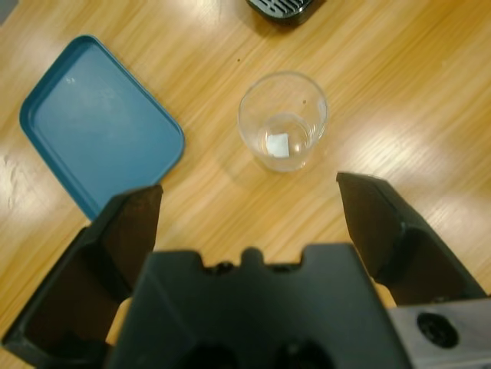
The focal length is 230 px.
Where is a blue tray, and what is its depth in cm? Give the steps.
Location: (104, 136)
Edge pixels: (51, 170), (142, 86)
Size in pixels = √((142 − 51)² + (170 − 86)²) = 124 px
True size ≈ 17.4 cm
Distance from the camera = focal length × true size / size in pixels = 230 × 17.4 / 124 = 32.3 cm
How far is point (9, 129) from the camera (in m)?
0.340
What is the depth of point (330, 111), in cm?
25.7
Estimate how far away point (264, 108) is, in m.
0.269
